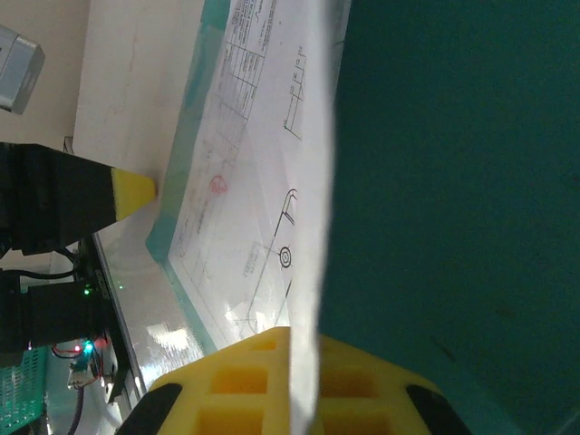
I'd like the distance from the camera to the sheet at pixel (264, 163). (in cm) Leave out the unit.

16.3

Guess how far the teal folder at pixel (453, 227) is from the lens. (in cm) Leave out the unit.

9.7

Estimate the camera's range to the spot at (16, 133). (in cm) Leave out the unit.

52.2

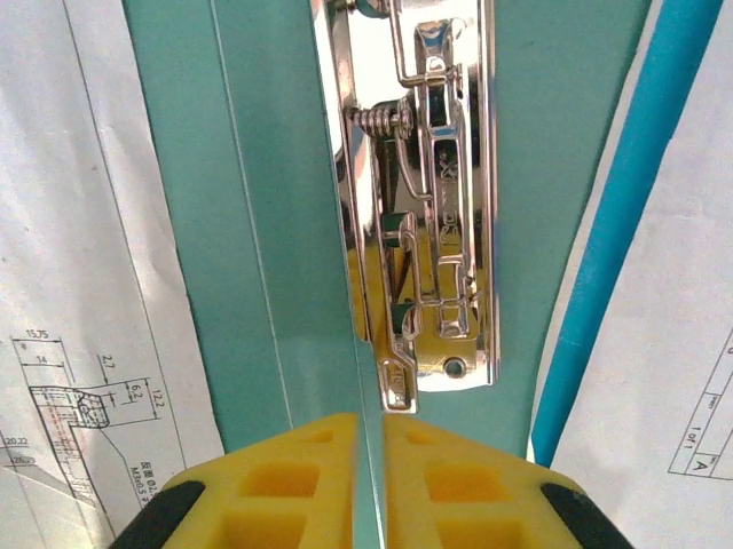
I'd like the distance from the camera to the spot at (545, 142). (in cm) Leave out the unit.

9.7

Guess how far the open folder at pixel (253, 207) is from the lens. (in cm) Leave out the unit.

10.3

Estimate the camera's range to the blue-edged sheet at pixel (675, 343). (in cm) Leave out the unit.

10.9

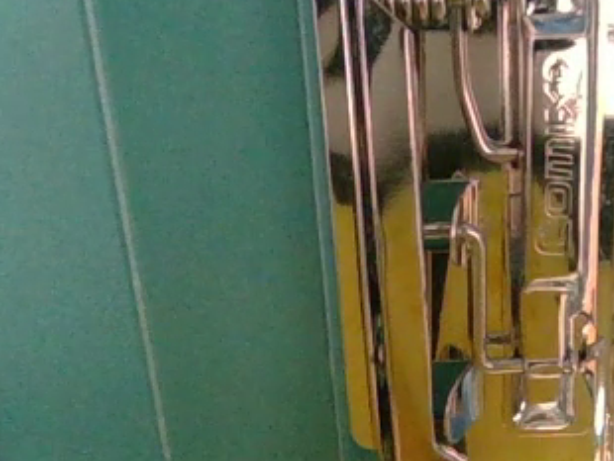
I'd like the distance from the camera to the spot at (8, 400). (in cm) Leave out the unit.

9.1

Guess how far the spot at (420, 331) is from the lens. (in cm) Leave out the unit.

8.3

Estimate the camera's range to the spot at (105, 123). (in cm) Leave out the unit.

8.0

